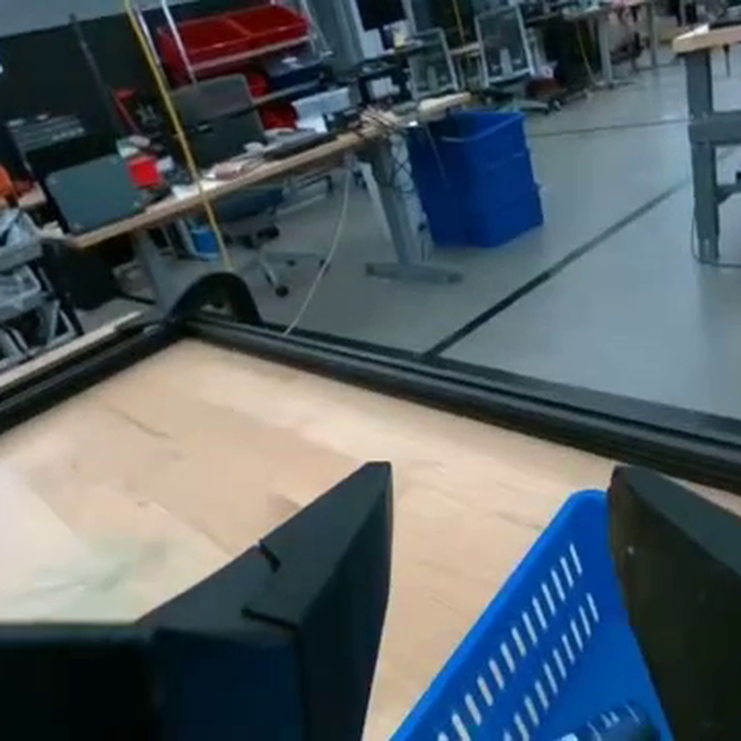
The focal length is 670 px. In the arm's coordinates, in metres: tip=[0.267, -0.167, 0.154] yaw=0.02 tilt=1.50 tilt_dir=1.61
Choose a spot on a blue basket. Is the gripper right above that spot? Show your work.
Blue basket: at (565, 616)
Going straight down, the gripper lands: below the image
Offset right in the image ≈ 0.004 m
Offset up in the image ≈ 0.094 m
Image right, in the arm's axes = (cos(yaw), sin(yaw)) = (cos(0.02), sin(0.02)) = (1.000, 0.020)
Image up, in the arm's axes = (-sin(yaw), cos(yaw)) = (-0.020, 1.000)
Move = offset right · image right + offset up · image up = 0.004 · (1.000, 0.020) + 0.094 · (-0.020, 1.000) = (0.002, 0.094) m
New position = tip + move = (0.267, -0.167) + (0.002, 0.094) = (0.269, -0.073) m
Distance to move = √(0.002² + 0.094²) = 0.094 m
Lined up (within 0.02 m)? 0.094 ≥ 0.02, so no
